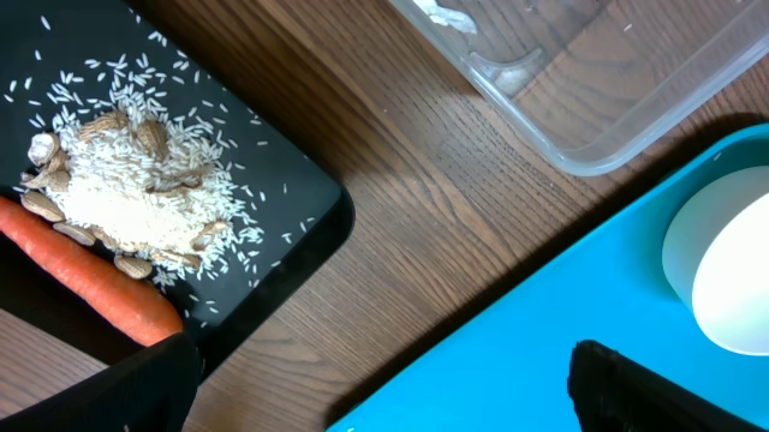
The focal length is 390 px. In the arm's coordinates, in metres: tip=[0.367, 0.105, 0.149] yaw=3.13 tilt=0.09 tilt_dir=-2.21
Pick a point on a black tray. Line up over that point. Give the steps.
Black tray: at (100, 31)
Spot straight below the gripper: (372, 175)
Error right in the picture: about -0.140 m
Error up in the picture: about 0.078 m
Picture right, in the arm's axes = (cos(yaw), sin(yaw)) = (cos(3.13), sin(3.13)) = (-1.000, 0.012)
Picture up, in the arm's axes = (-sin(yaw), cos(yaw)) = (-0.012, -1.000)
Move = error right * picture right + error up * picture up = -0.140 * (-1.000, 0.012) + 0.078 * (-0.012, -1.000) = (0.139, -0.080) m
Target = tip + move = (0.367, 0.105) + (0.139, -0.080) = (0.506, 0.025) m
Length of the move = sqrt(0.139^2 + (-0.080)^2) = 0.160 m
Lined up before moving (within 0.02 m)? 0.160 >= 0.02, so no
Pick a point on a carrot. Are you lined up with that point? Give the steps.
Carrot: at (124, 299)
Spot straight below the gripper: (372, 175)
Error right in the picture: about -0.154 m
Error up in the picture: about -0.073 m
Picture right, in the arm's axes = (cos(yaw), sin(yaw)) = (cos(3.13), sin(3.13)) = (-1.000, 0.012)
Picture up, in the arm's axes = (-sin(yaw), cos(yaw)) = (-0.012, -1.000)
Move = error right * picture right + error up * picture up = -0.154 * (-1.000, 0.012) + (-0.073) * (-0.012, -1.000) = (0.155, 0.071) m
Target = tip + move = (0.367, 0.105) + (0.155, 0.071) = (0.522, 0.176) m
Length of the move = sqrt(0.155^2 + 0.071^2) = 0.170 m
Lined up (within 0.02 m)? 0.170 >= 0.02, so no
